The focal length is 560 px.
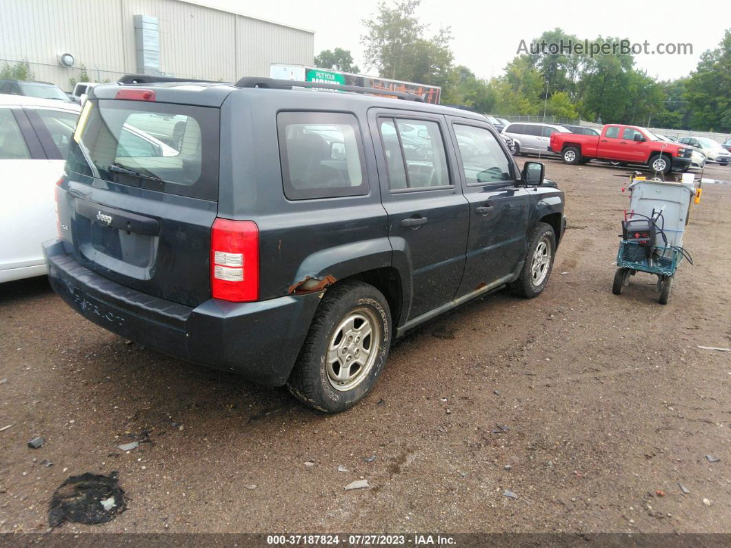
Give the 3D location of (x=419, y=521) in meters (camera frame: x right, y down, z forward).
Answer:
(0.25, 1.14, 2.57)

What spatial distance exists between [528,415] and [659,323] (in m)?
2.50

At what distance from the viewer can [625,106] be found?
73.4m

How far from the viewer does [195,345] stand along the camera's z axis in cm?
278

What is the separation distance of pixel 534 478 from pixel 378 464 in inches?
32.1

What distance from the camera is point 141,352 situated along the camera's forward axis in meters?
4.06

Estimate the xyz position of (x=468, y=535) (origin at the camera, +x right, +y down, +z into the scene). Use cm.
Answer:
(46, 117, 250)

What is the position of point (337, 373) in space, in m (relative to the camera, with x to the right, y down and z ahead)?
(-0.17, 0.61, 3.45)

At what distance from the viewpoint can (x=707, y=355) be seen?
459 centimetres

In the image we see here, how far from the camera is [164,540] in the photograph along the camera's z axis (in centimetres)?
237

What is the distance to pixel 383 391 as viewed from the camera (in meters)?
3.77

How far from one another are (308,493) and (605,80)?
266 ft

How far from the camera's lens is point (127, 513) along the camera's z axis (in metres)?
2.52

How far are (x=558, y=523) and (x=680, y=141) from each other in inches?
1371

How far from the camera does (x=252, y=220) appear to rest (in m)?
2.70

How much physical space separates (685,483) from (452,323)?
2.39 meters

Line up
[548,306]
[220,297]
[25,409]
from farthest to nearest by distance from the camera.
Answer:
[548,306]
[25,409]
[220,297]

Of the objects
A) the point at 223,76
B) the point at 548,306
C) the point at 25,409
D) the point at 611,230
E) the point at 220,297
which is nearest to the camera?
the point at 220,297

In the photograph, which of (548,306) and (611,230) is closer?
(548,306)

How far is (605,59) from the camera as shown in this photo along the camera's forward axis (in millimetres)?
72312

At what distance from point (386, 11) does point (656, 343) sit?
204ft

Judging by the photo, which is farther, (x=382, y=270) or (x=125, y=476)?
(x=382, y=270)

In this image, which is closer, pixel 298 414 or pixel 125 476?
pixel 125 476
